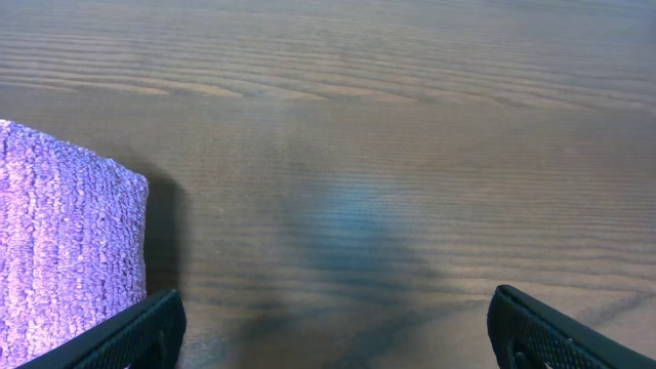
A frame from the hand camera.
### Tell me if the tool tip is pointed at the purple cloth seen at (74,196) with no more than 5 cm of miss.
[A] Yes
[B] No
[B] No

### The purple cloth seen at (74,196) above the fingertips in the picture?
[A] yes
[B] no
[A] yes

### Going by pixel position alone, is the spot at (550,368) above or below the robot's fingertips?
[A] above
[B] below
[B] below

